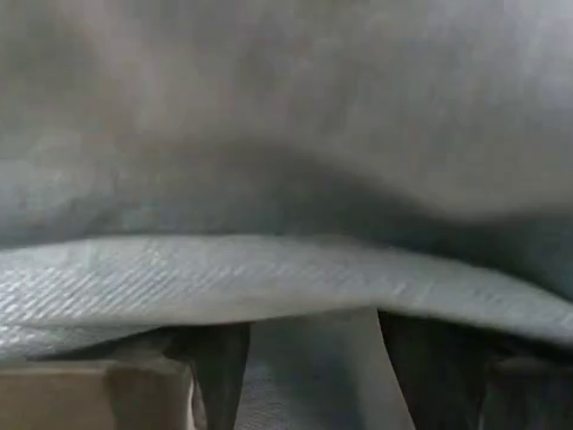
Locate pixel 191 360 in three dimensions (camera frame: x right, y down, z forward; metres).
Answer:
(-0.015, 0.022, 0.059)

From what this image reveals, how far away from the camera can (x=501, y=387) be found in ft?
0.181

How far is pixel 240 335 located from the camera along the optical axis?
0.281 ft

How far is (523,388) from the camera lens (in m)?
0.051

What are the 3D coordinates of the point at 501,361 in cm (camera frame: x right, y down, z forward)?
(3.2, 2.2, 5.8)

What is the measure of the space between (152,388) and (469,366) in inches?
1.94

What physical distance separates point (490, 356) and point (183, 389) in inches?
1.83

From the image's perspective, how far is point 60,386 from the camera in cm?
3.5

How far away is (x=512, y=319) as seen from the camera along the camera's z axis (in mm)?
65

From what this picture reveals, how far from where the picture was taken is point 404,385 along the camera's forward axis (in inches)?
3.48

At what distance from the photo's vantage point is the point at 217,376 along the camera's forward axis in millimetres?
70

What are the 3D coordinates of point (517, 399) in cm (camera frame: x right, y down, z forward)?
(3.1, 2.5, 5.2)

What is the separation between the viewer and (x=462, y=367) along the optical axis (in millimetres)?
64

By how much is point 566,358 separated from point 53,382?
6.9 cm

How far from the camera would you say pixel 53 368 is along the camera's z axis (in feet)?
0.113
